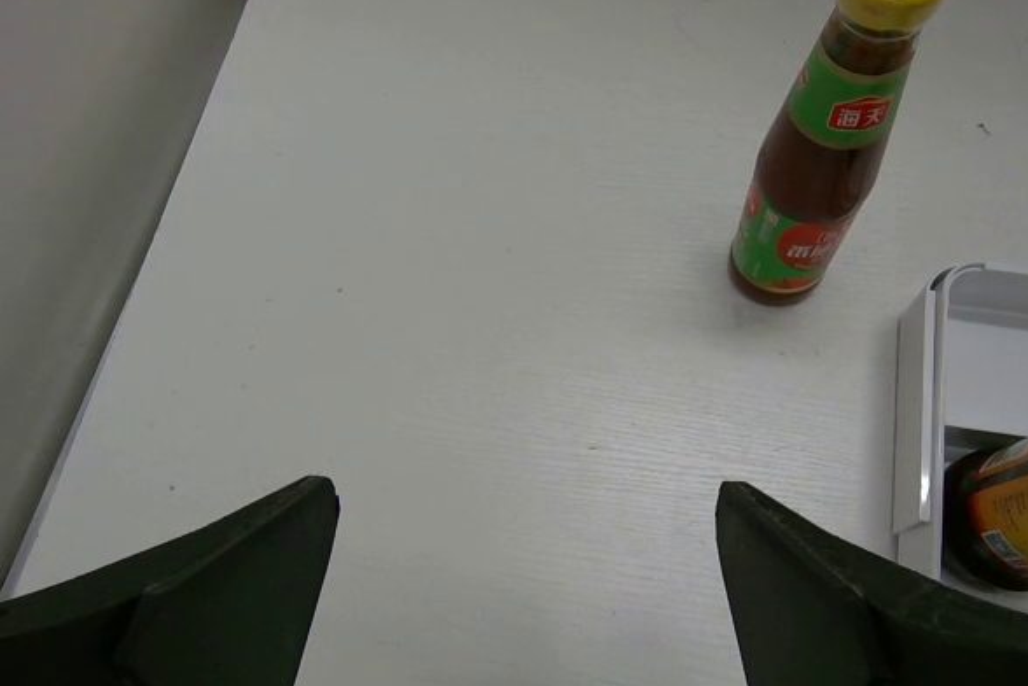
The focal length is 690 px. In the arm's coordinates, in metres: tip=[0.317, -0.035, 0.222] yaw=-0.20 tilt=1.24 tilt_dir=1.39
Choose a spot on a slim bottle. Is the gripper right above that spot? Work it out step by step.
Slim bottle: at (826, 140)
Spot straight below the gripper: (560, 595)
Error right in the image: about 0.110 m
Error up in the image: about 0.162 m
Image right, in the arm's axes = (cos(yaw), sin(yaw)) = (cos(-0.20), sin(-0.20)) = (0.980, -0.199)
Image up, in the arm's axes = (-sin(yaw), cos(yaw)) = (0.199, 0.980)
Move = error right * image right + error up * image up = 0.110 * (0.980, -0.199) + 0.162 * (0.199, 0.980) = (0.140, 0.137) m
Goal = tip + move = (0.317, -0.035) + (0.140, 0.137) = (0.457, 0.102) m
Length of the move = sqrt(0.140^2 + 0.137^2) = 0.196 m
Lined up (within 0.02 m)? 0.196 >= 0.02, so no
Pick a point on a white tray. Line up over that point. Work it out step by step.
White tray: at (1004, 349)
Spot straight below the gripper: (560, 595)
Error right in the image: about 0.234 m
Error up in the image: about 0.124 m
Image right, in the arm's axes = (cos(yaw), sin(yaw)) = (cos(-0.20), sin(-0.20)) = (0.980, -0.199)
Image up, in the arm's axes = (-sin(yaw), cos(yaw)) = (0.199, 0.980)
Move = error right * image right + error up * image up = 0.234 * (0.980, -0.199) + 0.124 * (0.199, 0.980) = (0.254, 0.075) m
Goal = tip + move = (0.317, -0.035) + (0.254, 0.075) = (0.571, 0.040) m
Length of the move = sqrt(0.254^2 + 0.075^2) = 0.265 m
Lined up before the move (within 0.02 m)? 0.265 >= 0.02, so no
